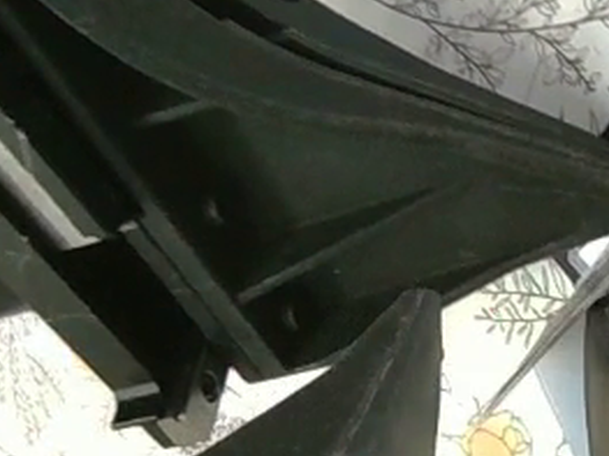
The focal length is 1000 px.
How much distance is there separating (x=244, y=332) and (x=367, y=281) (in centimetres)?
2.6

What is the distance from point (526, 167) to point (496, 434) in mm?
76

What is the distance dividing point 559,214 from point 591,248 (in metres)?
0.019

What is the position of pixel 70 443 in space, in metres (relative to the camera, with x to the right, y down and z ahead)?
(-0.081, 0.077, 0.390)

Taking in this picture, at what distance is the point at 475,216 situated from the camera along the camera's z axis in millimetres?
191

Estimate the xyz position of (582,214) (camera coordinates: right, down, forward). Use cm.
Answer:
(5.4, -0.3, 18.8)

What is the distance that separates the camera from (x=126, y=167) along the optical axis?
17.8cm

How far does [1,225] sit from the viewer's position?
0.578 ft

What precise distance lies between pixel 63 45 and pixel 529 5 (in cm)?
10.3

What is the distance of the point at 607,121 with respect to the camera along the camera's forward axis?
0.204 m

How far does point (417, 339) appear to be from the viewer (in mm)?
123

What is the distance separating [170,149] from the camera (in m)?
0.183

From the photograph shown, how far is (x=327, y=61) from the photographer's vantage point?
18.5 cm

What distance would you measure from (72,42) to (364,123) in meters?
0.049

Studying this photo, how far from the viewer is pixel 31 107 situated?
0.167m

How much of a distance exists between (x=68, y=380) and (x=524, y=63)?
0.234m

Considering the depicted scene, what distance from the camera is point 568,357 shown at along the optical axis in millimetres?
213

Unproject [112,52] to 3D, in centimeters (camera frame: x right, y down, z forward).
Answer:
(-2.8, -2.7, 16.3)
